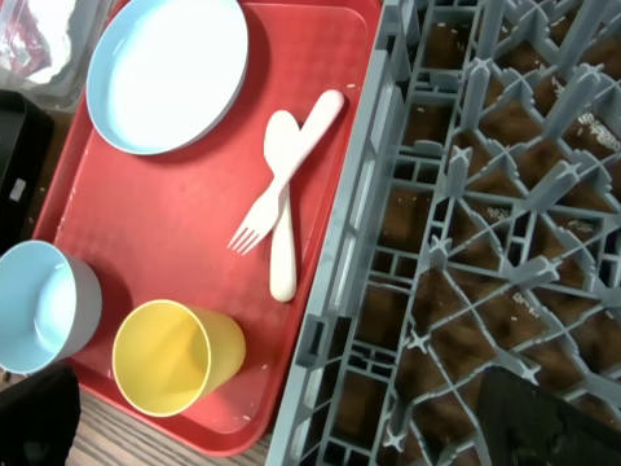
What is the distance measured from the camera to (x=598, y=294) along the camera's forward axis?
10.81 inches

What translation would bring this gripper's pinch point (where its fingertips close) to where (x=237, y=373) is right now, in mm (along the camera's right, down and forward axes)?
(-53, 81, 247)

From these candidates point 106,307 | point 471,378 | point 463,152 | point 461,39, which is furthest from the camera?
point 106,307

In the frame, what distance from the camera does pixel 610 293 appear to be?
26.8 centimetres

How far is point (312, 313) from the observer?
23.5cm

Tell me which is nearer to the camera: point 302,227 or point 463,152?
point 463,152

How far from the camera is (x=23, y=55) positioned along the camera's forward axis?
424 millimetres

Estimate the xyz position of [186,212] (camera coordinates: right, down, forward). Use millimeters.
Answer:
(-115, -19, 381)

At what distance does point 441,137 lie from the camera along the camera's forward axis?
0.325 metres

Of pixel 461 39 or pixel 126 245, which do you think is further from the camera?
pixel 126 245

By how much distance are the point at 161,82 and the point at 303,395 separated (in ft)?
1.107

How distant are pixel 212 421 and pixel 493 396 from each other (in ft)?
0.985

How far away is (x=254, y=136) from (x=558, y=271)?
257 mm

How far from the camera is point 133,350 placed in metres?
0.286

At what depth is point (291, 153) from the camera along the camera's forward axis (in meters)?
0.349

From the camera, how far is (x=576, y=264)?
285mm

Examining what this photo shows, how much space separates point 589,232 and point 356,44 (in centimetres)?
22.9

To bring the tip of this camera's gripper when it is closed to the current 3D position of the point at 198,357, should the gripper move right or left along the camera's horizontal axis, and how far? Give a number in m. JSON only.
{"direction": "left", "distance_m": 0.083}

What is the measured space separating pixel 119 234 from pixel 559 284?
368mm

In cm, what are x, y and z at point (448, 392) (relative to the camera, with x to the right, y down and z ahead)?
(9.1, 10.7, 28.7)

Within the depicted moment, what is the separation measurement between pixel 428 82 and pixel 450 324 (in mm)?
182

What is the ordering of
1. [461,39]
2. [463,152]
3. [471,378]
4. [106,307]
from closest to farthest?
[463,152], [471,378], [461,39], [106,307]

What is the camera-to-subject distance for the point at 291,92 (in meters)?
0.373

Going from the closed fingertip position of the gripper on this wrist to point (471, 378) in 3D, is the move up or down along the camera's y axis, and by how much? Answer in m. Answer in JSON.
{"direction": "down", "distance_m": 0.062}

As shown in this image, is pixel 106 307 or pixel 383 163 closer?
pixel 383 163

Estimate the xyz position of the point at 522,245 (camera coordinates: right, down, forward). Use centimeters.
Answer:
(14.2, 0.8, 29.3)

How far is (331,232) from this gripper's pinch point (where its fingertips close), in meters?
0.151
